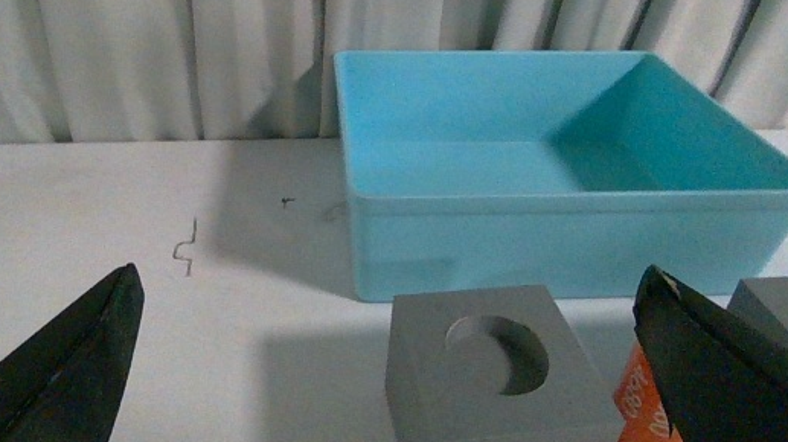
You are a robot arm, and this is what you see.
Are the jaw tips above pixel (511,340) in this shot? yes
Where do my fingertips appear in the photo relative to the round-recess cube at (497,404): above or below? above
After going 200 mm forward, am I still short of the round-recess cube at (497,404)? no
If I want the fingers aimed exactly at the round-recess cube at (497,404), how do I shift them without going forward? 73 mm right and 175 mm down
